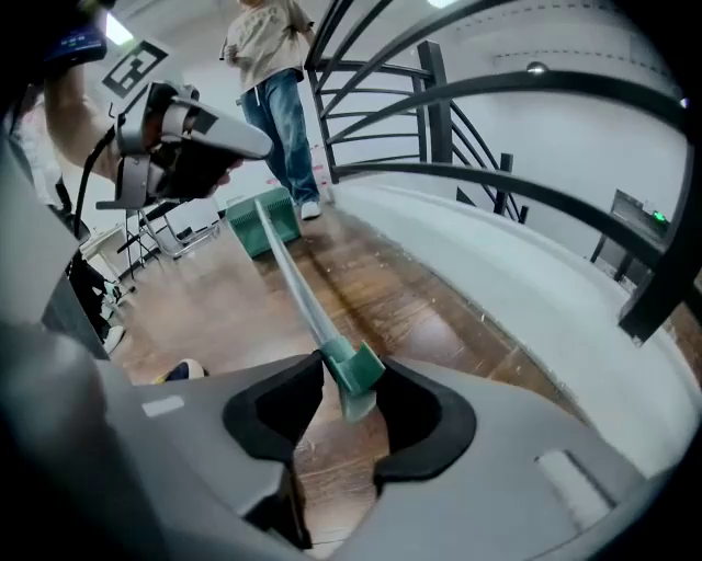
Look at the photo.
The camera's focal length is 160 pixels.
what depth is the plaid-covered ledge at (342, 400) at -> There isn't a plaid-covered ledge in this view.
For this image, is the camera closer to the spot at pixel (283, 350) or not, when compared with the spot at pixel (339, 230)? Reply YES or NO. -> YES
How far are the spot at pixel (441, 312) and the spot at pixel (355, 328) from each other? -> Between the spot at pixel (441, 312) and the spot at pixel (355, 328), the distance is 16.8 centimetres.
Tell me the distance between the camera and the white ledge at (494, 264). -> The white ledge at (494, 264) has a depth from the camera of 24.9 centimetres.
